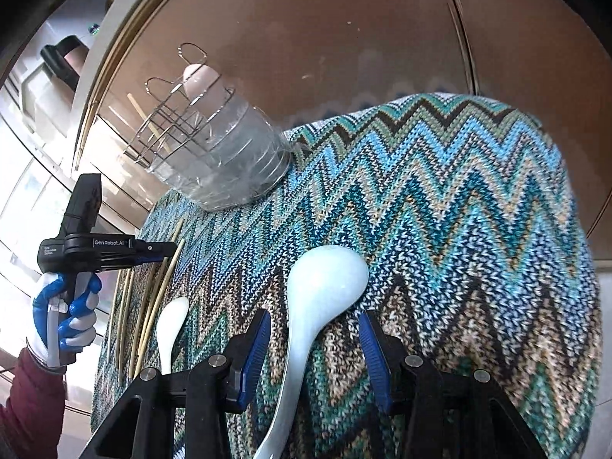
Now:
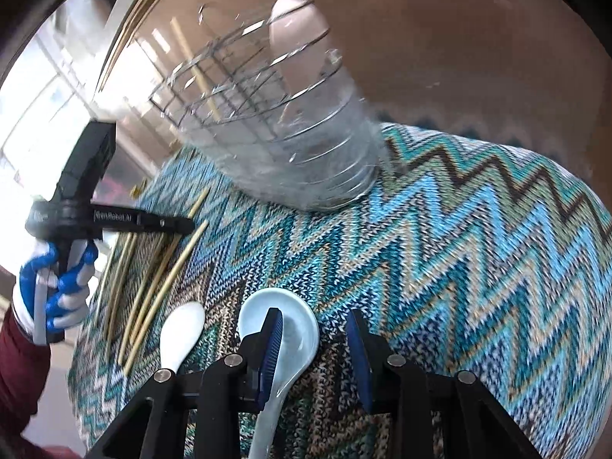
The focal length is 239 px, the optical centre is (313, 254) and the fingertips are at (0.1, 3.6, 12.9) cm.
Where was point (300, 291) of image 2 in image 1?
[248, 253]
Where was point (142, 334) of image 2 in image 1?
[144, 341]
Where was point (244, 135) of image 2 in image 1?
[188, 157]
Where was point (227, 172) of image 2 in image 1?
[189, 196]
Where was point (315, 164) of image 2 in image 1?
[237, 161]
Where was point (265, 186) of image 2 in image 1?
[215, 194]
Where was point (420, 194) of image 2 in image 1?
[322, 160]
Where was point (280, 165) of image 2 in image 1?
[216, 170]
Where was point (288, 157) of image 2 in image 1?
[218, 162]
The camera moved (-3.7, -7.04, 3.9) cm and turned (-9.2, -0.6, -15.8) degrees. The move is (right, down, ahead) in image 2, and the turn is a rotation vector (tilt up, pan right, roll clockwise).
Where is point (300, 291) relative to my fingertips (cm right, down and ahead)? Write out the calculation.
In image 1: (248, 253)
Lens distortion: small
Corrected for the turn = (248, 253) rotated by (9.2, 0.6, 15.8) degrees = (258, 197)
Disparity in y = 197 - 291 = -94 px
Pixels from centre = 197 - 254 = -57 px
Depth = (focal length * move down - pixels from centre * move ahead) / disparity = (239 * (-7.04) - (-57) * 3.9) / (-94) = (-1682.56 - (-222.3)) / (-94) = -1460.26 / (-94) = 15.5 cm
Right of the camera = (x - centre x) * depth / focal length = (300 - 313) * 15.5 / 239 = -0.8 cm
Down from the camera = (y - centre y) * depth / focal length = (291 - 254) * 15.5 / 239 = 2.4 cm
Offset = (right, down, depth) - fingertips = (-0.8, 2.4, 15.5) - (0.1, 3.6, 12.9) = (-0.9, -1.2, 2.6) cm
Between the fingers? no
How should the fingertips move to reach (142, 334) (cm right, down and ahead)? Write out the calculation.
In image 1: (144, 341)
Lens distortion: too large to triangulate
Depth by eye: about 18.2 cm
Right of the camera: about -17.1 cm
Down from the camera: about 8.0 cm
Offset = (right, down, depth) - fingertips = (-17.1, 8.0, 18.2) - (0.1, 3.6, 12.9) = (-17.2, 4.4, 5.3) cm
Between the fingers? no
